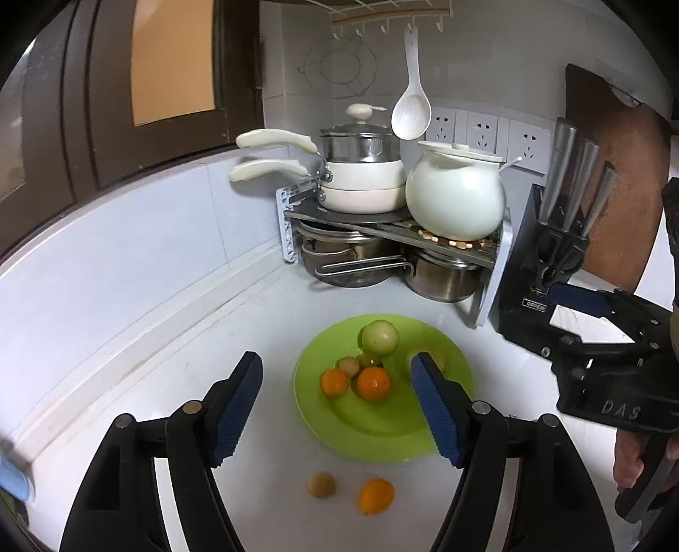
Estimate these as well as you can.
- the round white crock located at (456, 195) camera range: 29.3cm
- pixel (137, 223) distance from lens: 28.4cm
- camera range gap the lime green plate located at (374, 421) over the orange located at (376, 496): 8.9cm
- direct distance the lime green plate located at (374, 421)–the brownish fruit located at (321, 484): 9.8cm
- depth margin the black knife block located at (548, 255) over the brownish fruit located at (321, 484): 6.5cm
